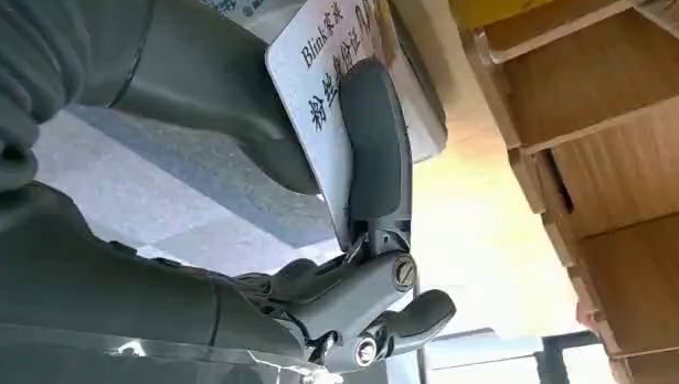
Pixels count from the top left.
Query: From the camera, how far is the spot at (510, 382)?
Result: 328.6 centimeters.
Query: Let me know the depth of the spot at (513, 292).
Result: 45.8 centimeters.
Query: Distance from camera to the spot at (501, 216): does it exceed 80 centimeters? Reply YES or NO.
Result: NO.
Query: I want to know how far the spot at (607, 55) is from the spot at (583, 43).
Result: 0.9 centimeters.
